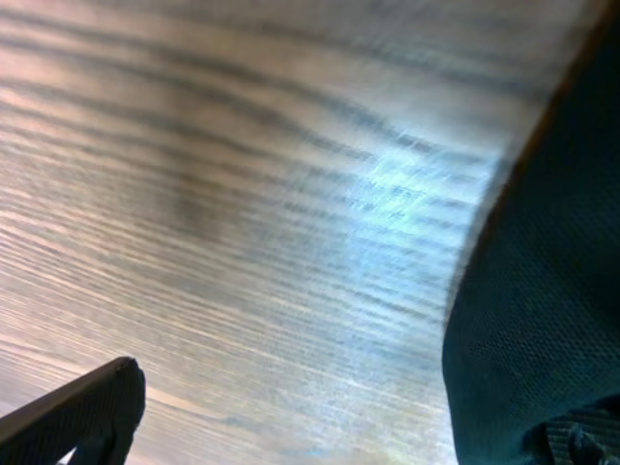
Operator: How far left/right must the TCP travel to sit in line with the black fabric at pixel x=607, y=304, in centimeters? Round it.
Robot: Right by 4 cm.
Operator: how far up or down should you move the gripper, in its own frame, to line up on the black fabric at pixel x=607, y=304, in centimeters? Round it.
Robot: Up by 3 cm.
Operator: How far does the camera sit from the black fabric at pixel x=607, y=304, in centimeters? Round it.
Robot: About 7 cm.
